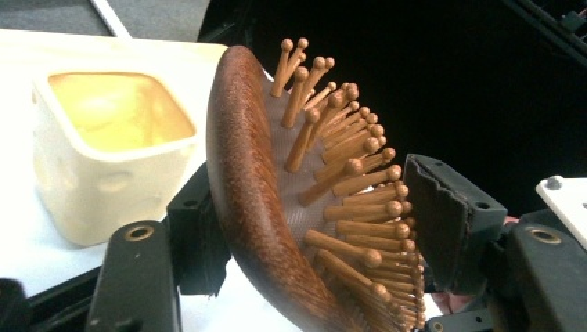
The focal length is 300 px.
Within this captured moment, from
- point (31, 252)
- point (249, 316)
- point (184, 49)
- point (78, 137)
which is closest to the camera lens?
point (78, 137)

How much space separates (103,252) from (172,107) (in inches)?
4.91

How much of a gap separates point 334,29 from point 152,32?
977 millimetres

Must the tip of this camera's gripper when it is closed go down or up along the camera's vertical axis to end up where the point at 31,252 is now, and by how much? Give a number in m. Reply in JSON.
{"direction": "down", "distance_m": 0.053}

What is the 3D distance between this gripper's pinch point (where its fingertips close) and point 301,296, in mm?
56

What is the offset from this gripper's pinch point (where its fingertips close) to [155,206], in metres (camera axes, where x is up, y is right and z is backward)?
(-0.024, -0.118, -0.123)

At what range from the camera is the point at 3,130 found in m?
0.249

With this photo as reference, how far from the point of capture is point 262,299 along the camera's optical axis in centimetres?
27.4

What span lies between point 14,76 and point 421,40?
1.052 metres

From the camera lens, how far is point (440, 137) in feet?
3.426

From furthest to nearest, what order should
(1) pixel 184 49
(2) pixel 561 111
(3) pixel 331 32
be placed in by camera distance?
(3) pixel 331 32
(2) pixel 561 111
(1) pixel 184 49

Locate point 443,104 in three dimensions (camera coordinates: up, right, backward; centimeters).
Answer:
(20.9, 50.8, -101.1)

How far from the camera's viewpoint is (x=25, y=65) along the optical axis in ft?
1.056

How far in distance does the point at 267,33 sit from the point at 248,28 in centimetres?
10.4

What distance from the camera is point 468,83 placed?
3.121 feet

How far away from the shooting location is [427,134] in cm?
106.9

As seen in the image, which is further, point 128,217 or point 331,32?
point 331,32

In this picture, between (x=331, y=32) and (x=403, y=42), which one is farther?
(x=331, y=32)

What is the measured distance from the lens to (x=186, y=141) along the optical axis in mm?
199

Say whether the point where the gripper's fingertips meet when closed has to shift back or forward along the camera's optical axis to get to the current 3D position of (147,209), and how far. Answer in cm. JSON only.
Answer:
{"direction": "forward", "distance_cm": 11.7}

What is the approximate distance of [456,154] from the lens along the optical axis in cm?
102.9

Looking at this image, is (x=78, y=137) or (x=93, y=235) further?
(x=93, y=235)

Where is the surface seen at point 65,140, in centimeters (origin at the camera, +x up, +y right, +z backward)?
(1.4, -12.3, -16.1)

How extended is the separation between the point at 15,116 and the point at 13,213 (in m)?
0.100

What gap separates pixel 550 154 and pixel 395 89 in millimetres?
505

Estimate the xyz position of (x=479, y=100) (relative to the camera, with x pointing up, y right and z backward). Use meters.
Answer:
(0.209, 0.589, -0.945)

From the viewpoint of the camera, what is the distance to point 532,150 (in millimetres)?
899
